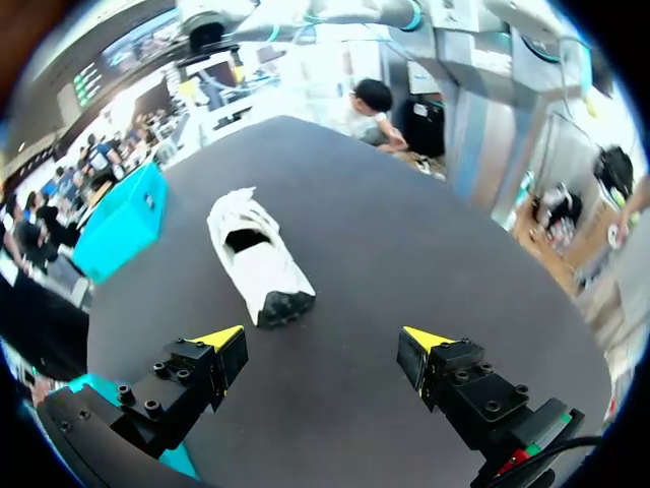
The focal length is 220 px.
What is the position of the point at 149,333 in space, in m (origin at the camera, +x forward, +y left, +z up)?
(0.270, 0.312, -0.153)

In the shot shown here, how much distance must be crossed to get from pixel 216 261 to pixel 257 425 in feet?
0.920

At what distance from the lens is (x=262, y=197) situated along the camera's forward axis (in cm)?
46.4

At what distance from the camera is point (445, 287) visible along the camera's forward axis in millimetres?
265

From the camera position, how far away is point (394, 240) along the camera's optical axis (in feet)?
1.089

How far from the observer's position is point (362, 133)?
4.690 feet

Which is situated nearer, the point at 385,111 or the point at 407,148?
the point at 385,111

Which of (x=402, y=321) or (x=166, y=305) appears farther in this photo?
(x=166, y=305)

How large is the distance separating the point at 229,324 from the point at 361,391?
199 mm

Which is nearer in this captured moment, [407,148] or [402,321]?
[402,321]

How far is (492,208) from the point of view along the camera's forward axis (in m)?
0.607

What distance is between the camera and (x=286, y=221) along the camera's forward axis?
39.8cm

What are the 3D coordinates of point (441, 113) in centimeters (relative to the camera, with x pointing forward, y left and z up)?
(149.3, -110.5, 126.8)

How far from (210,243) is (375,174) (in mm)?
388

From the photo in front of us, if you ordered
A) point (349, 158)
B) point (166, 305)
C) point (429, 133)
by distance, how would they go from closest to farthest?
point (166, 305) < point (349, 158) < point (429, 133)

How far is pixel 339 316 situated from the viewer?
0.870 feet

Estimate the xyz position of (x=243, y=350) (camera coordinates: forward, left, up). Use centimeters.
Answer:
(9.5, 4.0, -5.1)

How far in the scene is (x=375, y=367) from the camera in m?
0.216

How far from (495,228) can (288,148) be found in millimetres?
610

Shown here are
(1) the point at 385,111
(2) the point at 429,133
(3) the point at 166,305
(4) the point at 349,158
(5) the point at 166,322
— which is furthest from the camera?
(2) the point at 429,133

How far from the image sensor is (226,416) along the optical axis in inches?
7.37

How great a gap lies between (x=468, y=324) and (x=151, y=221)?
70.6 centimetres

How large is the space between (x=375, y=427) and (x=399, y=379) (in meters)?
0.063
